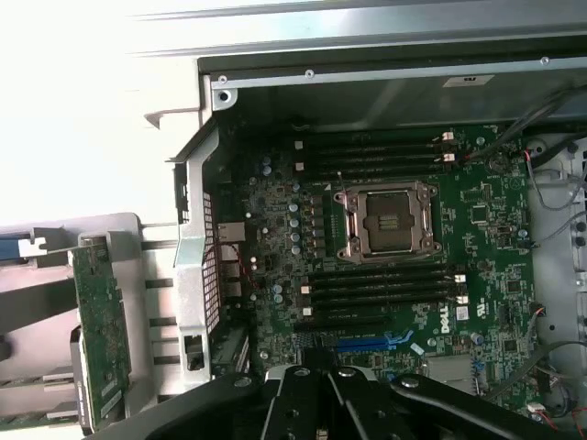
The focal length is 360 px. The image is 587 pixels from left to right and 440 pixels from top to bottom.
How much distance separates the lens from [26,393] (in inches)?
14.03

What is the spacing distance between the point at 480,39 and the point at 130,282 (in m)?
0.35

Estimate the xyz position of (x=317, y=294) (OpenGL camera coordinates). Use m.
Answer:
(0.024, -0.068, -0.349)

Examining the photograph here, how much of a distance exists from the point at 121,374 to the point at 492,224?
386mm

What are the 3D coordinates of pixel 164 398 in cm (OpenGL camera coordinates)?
(-13.1, -17.9, -36.8)

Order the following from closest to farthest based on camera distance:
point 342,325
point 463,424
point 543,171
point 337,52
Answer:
point 463,424 → point 337,52 → point 342,325 → point 543,171

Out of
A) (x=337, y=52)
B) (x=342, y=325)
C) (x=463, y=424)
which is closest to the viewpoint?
(x=463, y=424)

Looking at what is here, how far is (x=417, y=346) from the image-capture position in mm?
354

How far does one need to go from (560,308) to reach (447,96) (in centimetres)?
25.9

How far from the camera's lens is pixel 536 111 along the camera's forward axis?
10.76 inches

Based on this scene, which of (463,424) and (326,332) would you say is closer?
(463,424)

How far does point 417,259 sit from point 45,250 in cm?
34.9

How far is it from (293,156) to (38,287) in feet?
0.83

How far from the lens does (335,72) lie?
20.8 centimetres

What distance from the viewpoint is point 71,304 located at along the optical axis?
344mm

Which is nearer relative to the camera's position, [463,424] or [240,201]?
[463,424]

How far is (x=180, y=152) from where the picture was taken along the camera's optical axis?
211 millimetres

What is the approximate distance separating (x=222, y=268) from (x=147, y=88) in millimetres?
176

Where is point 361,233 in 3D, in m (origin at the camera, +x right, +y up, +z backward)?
(0.067, -0.008, -0.350)

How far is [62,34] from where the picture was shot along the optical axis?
14.64 inches

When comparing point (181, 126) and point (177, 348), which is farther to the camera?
point (177, 348)

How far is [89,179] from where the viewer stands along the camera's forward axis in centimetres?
36.9

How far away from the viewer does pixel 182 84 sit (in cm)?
20.5
